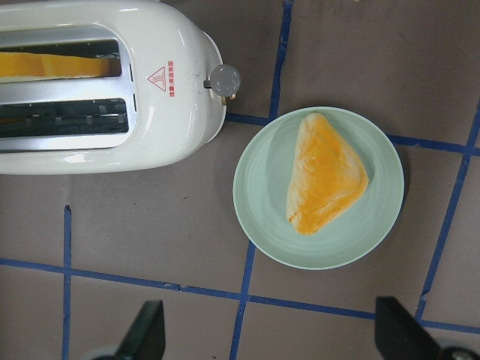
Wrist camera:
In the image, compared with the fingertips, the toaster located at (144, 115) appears higher.
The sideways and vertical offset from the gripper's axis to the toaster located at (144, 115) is 8.6cm to the left and 9.7cm up.
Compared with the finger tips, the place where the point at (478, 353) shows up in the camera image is lower.
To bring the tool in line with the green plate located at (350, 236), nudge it right.
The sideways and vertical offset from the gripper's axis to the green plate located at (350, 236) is 12.4cm to the right and 3.9cm down.
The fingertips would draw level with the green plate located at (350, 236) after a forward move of 27.4cm.
